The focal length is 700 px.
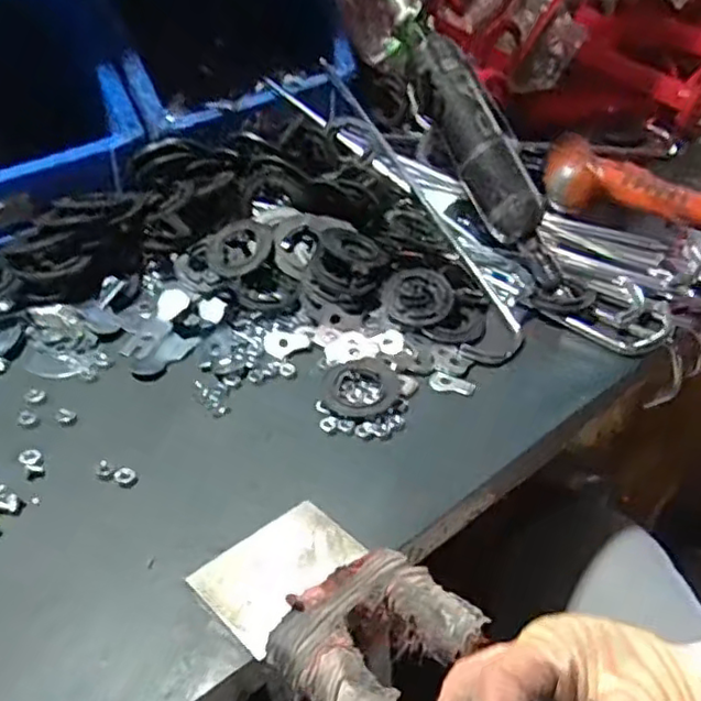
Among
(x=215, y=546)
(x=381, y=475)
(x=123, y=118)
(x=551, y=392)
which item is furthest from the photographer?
(x=123, y=118)

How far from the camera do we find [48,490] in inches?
15.29

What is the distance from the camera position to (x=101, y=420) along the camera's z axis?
431mm

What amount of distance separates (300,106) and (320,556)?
1.287ft

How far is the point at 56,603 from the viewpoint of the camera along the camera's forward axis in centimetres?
33.1

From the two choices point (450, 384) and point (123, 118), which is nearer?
point (450, 384)

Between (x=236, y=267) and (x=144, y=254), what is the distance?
0.068 m

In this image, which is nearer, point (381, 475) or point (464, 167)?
point (381, 475)

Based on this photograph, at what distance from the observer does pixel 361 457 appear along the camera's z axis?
40.2 centimetres

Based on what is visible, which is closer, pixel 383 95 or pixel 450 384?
pixel 450 384

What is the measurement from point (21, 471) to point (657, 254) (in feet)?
1.504

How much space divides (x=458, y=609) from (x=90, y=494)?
8.32 inches

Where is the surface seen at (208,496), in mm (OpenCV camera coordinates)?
(-75, 80, 383)

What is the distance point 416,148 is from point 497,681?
0.483m

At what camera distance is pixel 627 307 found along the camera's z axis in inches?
19.68

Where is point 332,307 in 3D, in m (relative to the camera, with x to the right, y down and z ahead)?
(-0.010, -0.027, 0.498)

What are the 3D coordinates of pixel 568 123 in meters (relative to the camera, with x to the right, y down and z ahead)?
(0.220, -0.220, 0.725)

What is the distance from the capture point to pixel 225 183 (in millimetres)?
547

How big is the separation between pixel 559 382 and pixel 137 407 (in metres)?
0.263

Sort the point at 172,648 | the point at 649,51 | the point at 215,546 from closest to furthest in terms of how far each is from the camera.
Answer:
the point at 172,648, the point at 215,546, the point at 649,51

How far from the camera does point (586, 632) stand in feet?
0.843

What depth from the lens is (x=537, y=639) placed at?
0.827 ft

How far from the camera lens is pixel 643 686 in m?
0.231
